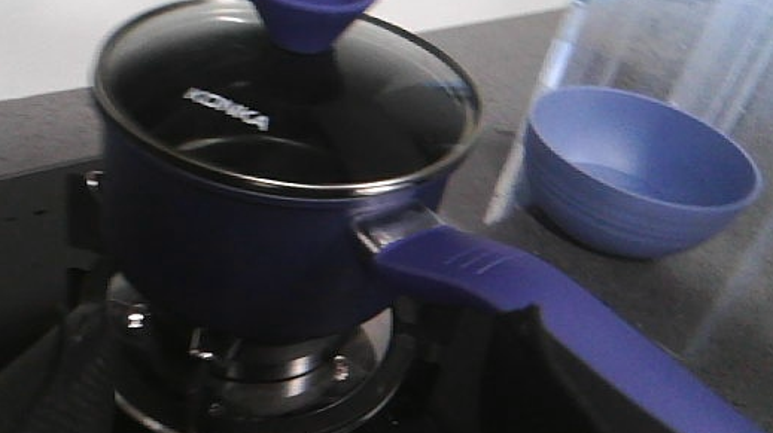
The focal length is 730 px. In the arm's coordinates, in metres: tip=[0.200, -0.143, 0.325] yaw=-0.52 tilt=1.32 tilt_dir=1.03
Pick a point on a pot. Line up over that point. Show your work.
Pot: pixel (247, 234)
Spot straight below the gripper: below the picture
Gap right in the picture ≈ -0.010 m
Gap up in the picture ≈ 0.126 m
Picture right, in the arm's axes = (cos(yaw), sin(yaw)) = (cos(-0.52), sin(-0.52)) = (0.868, -0.497)
Picture up, in the arm's axes = (-sin(yaw), cos(yaw)) = (0.497, 0.868)
Move = gap right × picture right + gap up × picture up = -0.010 × (0.868, -0.497) + 0.126 × (0.497, 0.868) = (0.054, 0.114) m
Target = tip + move = (0.200, -0.143) + (0.054, 0.114) = (0.254, -0.029) m
Distance to move = √(0.054² + 0.114²) = 0.126 m
Lined up already (within 0.02 m)? 0.126 ≥ 0.02, so no
